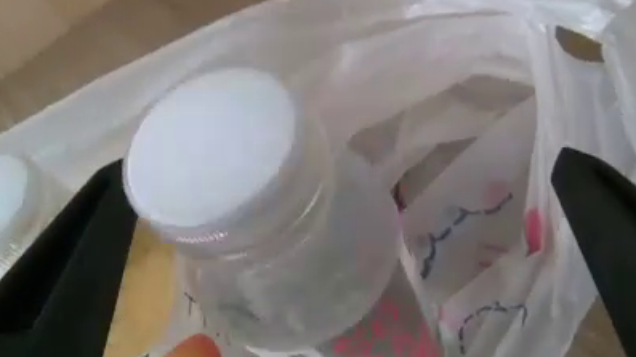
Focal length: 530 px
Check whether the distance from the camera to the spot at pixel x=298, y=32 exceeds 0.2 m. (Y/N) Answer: Y
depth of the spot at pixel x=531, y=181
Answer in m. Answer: 0.274 m
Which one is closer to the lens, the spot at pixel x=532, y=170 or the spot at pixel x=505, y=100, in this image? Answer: the spot at pixel x=532, y=170
